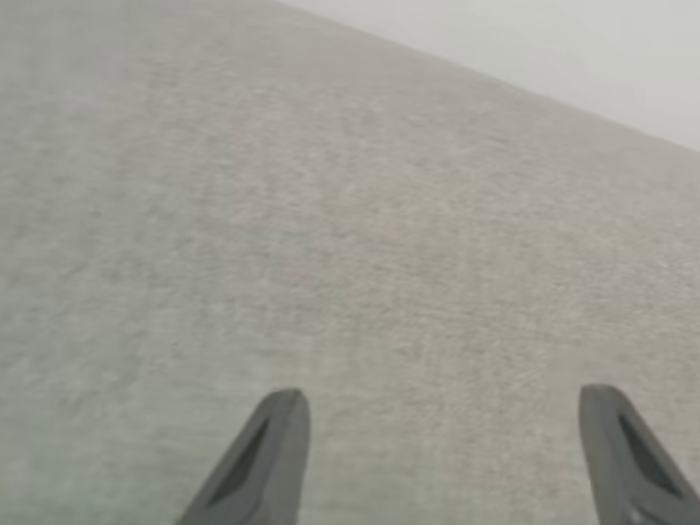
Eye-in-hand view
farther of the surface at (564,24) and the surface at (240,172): the surface at (564,24)
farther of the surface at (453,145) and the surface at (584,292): the surface at (453,145)
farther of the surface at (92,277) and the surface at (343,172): the surface at (343,172)
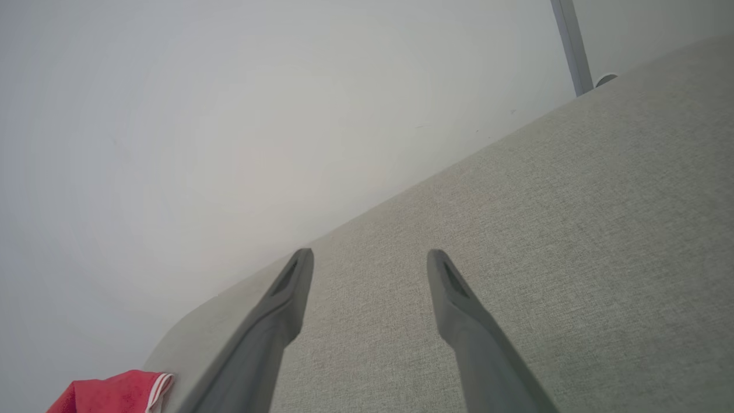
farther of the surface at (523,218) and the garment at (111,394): the garment at (111,394)
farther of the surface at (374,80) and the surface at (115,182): the surface at (115,182)
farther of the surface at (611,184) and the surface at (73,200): the surface at (73,200)
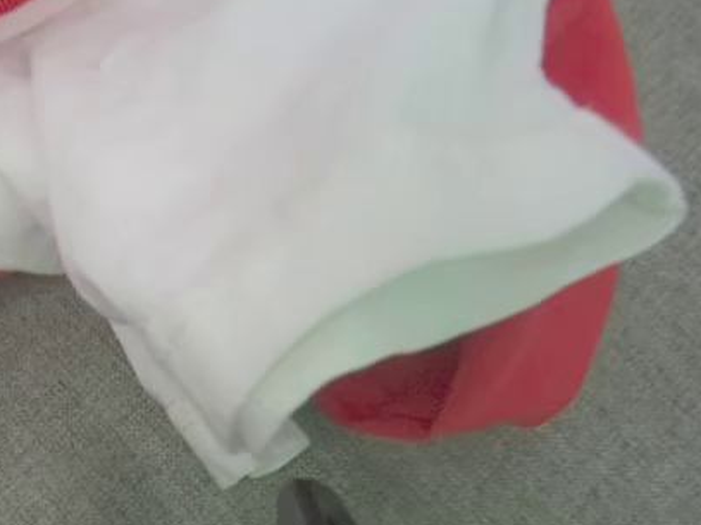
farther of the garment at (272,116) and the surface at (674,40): the surface at (674,40)
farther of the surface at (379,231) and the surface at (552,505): the surface at (552,505)
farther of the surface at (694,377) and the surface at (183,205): the surface at (694,377)
